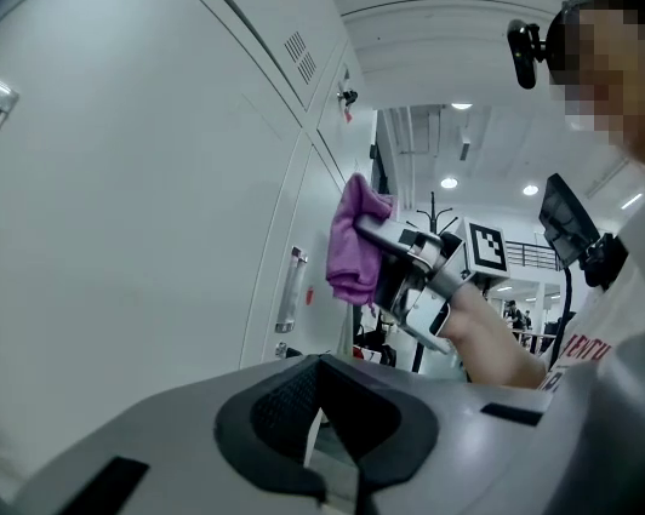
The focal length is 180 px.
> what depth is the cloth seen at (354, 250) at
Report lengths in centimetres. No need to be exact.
21
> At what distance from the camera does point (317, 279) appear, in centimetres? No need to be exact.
29
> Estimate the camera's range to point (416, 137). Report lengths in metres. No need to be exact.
4.10
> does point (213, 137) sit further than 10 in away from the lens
No
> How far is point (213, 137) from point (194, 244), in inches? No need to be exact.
3
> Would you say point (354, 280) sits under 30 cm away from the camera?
Yes
